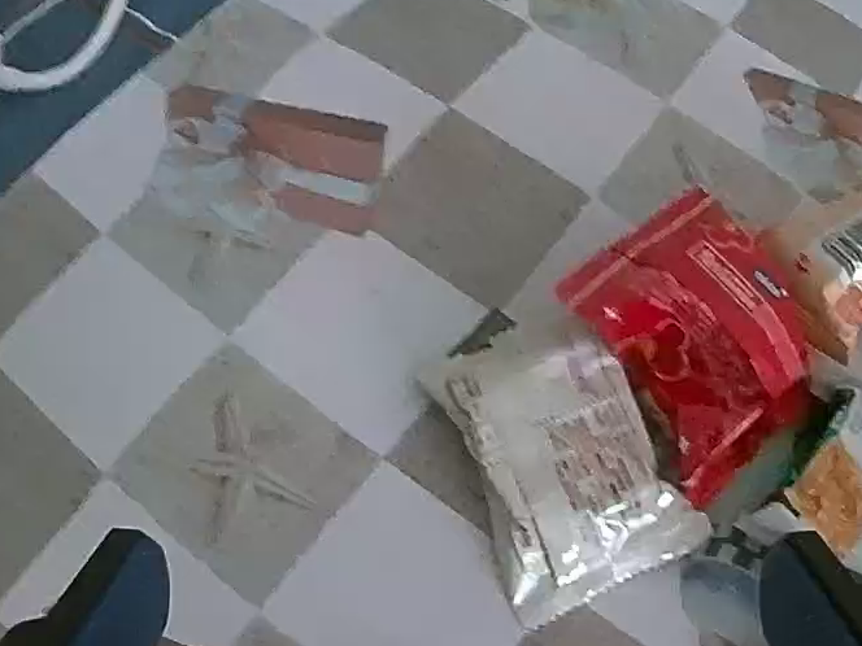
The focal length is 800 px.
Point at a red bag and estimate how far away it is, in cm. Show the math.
Position in the image: (689, 340)
Endpoints: (636, 227), (772, 434)
Apparent size = sqrt((772 - 636)**2 + (434 - 227)**2) = 248 px
Real size ~ 7.8 cm
Depth = focal length * real size / apparent size = 800 * 7.8 / 248 = 25.2 cm
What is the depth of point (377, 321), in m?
0.265
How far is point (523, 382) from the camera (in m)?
0.237
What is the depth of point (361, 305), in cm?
26.7
